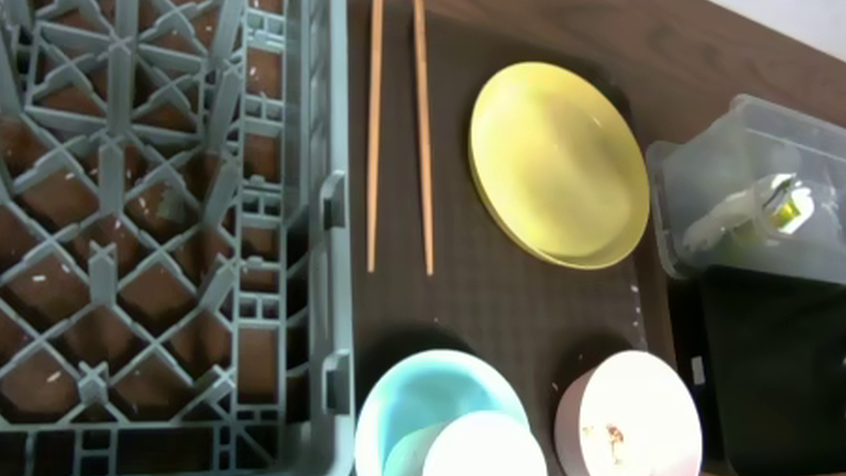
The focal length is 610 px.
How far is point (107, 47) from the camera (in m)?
0.36
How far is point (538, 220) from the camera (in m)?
0.50
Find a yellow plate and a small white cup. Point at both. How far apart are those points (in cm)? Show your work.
Yellow plate: at (556, 154), depth ≈ 52.4 cm
Small white cup: at (465, 467), depth ≈ 32.2 cm
Offset across the image ≈ 23.1 cm
Depth offset = 52.4 − 32.2 = 20.2 cm
Distance = √(offset across the image² + depth offset²) = √(23.1² + 20.2²) = 30.7 cm
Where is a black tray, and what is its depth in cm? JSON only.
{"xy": [543, 317], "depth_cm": 48.1}
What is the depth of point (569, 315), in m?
0.49
